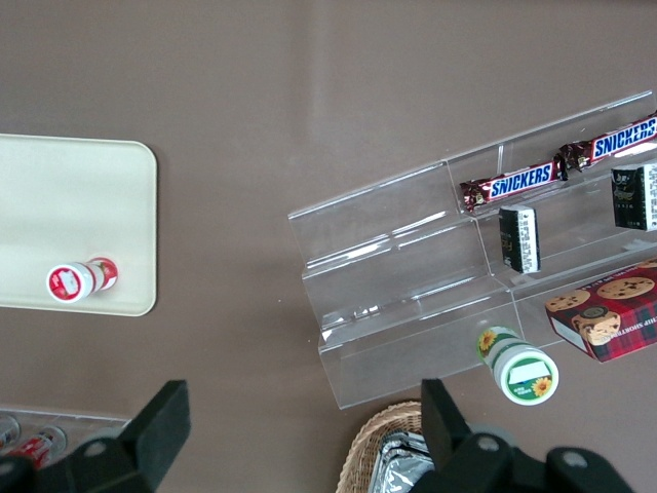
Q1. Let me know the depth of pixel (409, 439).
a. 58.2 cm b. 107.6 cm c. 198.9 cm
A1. a

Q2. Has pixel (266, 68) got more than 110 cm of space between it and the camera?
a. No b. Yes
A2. a

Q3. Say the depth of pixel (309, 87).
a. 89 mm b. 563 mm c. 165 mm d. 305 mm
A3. b

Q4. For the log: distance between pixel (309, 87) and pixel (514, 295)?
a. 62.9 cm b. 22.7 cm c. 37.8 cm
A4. c

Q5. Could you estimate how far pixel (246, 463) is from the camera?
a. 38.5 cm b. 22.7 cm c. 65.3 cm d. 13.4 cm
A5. c

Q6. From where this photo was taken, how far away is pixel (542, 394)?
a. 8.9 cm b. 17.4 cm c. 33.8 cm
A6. c

